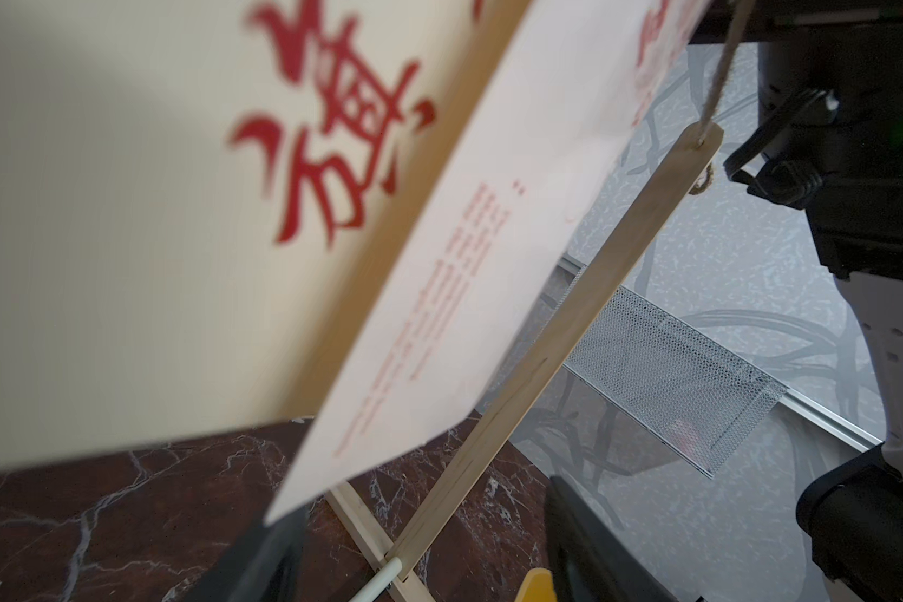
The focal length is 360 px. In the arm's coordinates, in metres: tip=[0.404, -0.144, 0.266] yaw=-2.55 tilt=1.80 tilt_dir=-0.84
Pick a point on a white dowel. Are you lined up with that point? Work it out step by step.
White dowel: at (385, 577)
Where the gripper would land, going straight down: below the picture
Error right in the picture ≈ 0.088 m
Error up in the picture ≈ 0.196 m
Picture right, in the arm's axes = (cos(yaw), sin(yaw)) = (cos(-2.55), sin(-2.55)) = (-0.830, -0.558)
Picture up, in the arm's axes = (-sin(yaw), cos(yaw)) = (0.558, -0.830)
Move = error right × picture right + error up × picture up = 0.088 × (-0.830, -0.558) + 0.196 × (0.558, -0.830) = (0.036, -0.212) m
New position = tip + move = (0.404, -0.144) + (0.036, -0.212) = (0.440, -0.356) m
Distance to move = √(0.036² + (-0.212)²) = 0.215 m
Lined up (within 0.02 m)? 0.215 ≥ 0.02, so no
